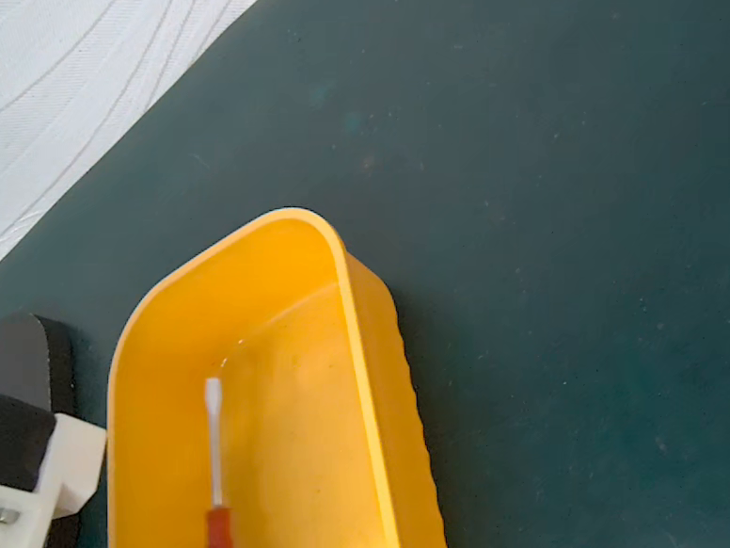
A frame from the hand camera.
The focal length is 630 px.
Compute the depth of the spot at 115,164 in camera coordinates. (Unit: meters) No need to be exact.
The camera is 0.59 m from the spot at 115,164.

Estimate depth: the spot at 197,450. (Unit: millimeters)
Estimated at 397 mm.

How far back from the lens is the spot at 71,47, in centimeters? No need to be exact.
About 54 cm from the camera.

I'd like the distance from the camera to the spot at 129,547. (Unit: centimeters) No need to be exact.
Somewhere near 34 cm.

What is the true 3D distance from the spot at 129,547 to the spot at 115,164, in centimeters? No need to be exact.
approx 34 cm

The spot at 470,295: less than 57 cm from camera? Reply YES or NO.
YES

